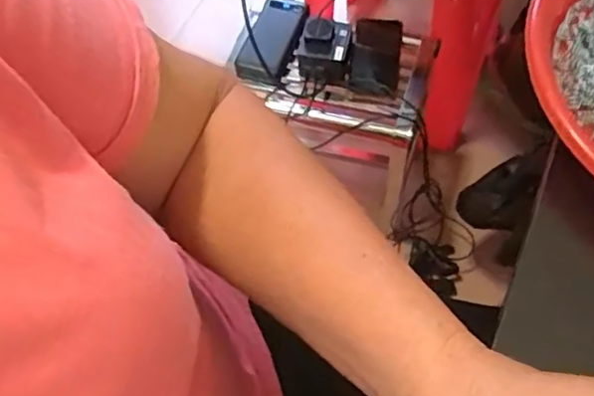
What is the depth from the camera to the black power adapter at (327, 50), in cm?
88.9
